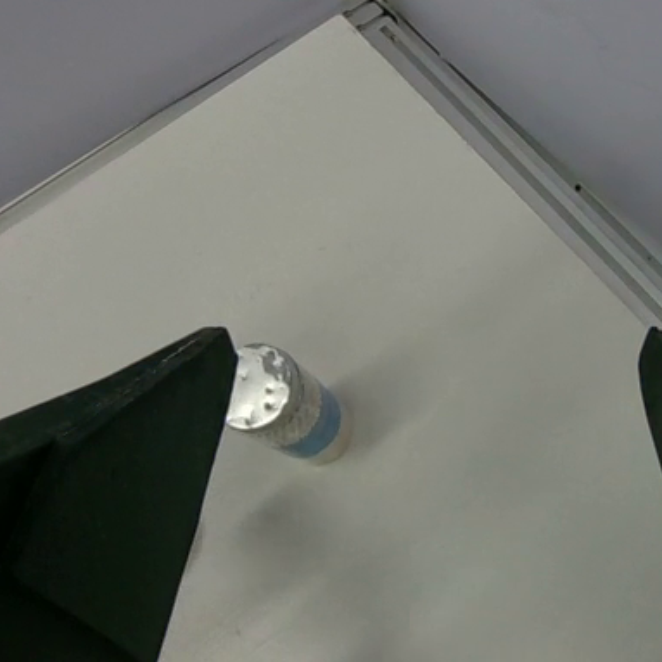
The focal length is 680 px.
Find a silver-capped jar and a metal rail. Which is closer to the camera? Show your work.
Silver-capped jar: pixel (282, 403), depth ≈ 42.9 cm
Metal rail: pixel (576, 199), depth ≈ 66.8 cm
Compare the depths: 42.9 < 66.8
Closer: silver-capped jar
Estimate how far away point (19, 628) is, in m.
0.077
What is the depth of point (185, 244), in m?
0.671
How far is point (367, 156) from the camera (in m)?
0.686
